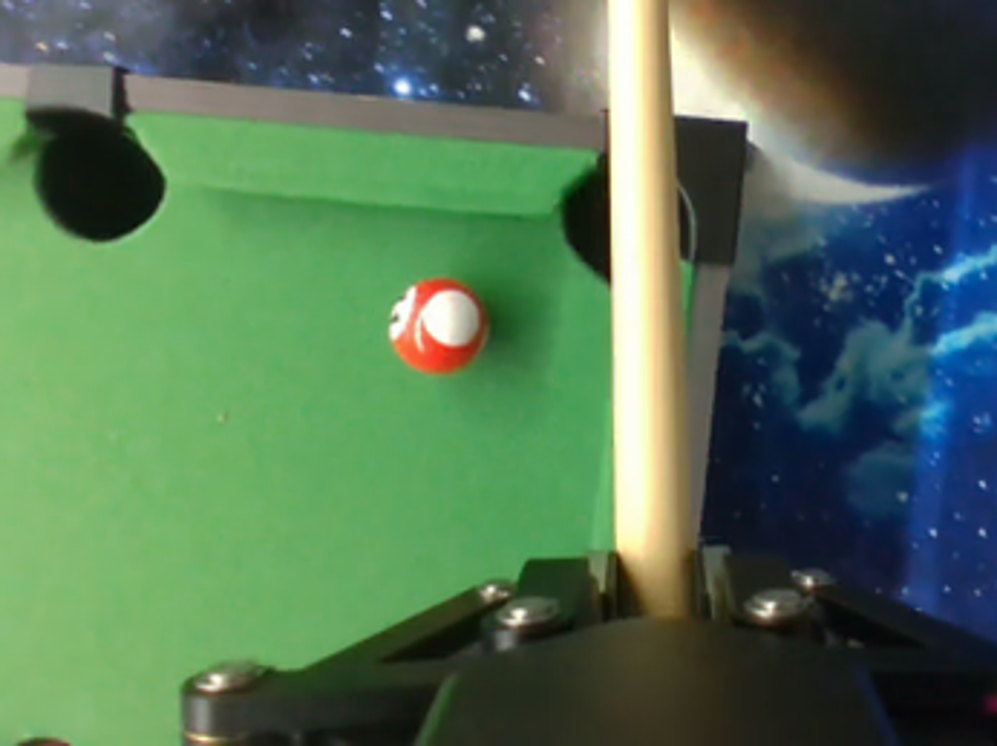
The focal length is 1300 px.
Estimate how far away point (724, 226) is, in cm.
34.0
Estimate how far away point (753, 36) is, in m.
0.413
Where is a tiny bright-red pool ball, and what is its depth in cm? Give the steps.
Pixel: (442, 326)
Edge pixels: (390, 326), (485, 326)
Size in pixels = 485 - 390 = 95 px
Real size ≈ 2.5 cm
Depth = focal length · real size / size in pixels = 1300 · 2.5 / 95 = 34.2 cm
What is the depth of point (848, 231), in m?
0.412
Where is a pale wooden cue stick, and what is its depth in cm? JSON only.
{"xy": [652, 470], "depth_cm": 16.8}
